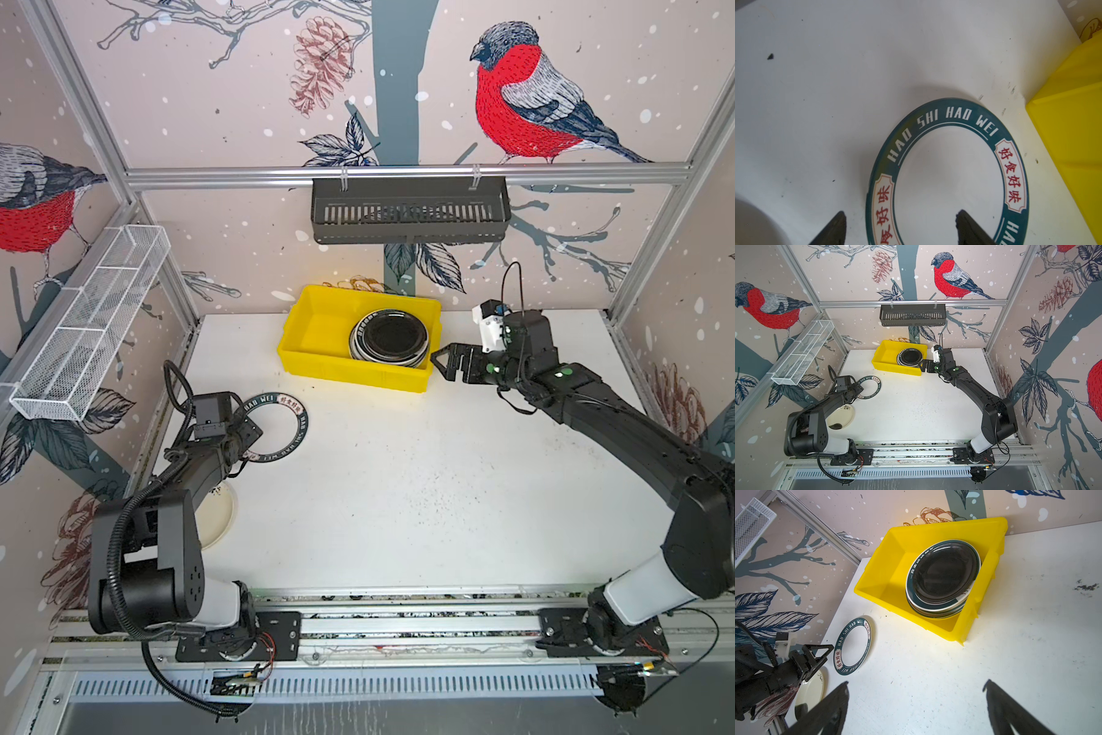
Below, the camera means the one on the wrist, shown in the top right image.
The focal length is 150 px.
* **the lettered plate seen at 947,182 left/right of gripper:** Right.
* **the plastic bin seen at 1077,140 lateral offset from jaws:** Right by 21.3 cm.
